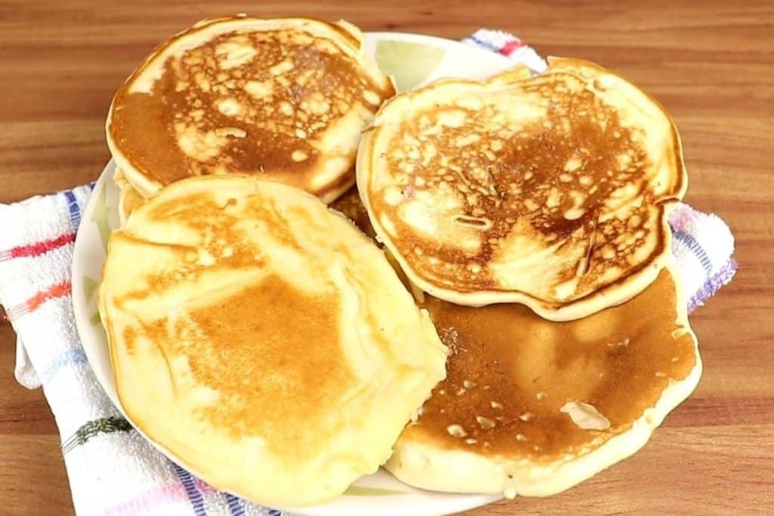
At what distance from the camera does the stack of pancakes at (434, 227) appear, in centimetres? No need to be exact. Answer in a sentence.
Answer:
The stack of pancakes at (434, 227) lies at roughly 50 cm from the camera.
